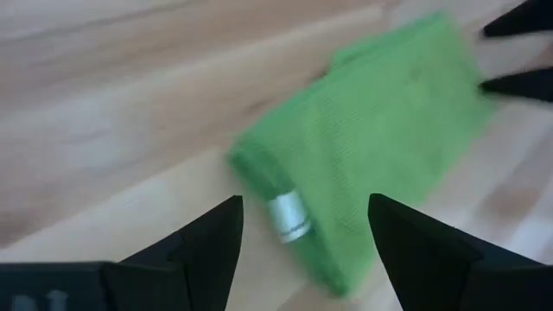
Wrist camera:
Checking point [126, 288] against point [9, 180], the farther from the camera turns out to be point [9, 180].
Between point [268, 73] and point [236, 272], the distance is 10.9 centimeters.
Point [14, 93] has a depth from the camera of 11.0 centimeters.
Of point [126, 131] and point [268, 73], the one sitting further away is point [268, 73].
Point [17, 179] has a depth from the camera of 10.6 centimeters.
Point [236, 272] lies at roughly 13.4 centimeters from the camera.
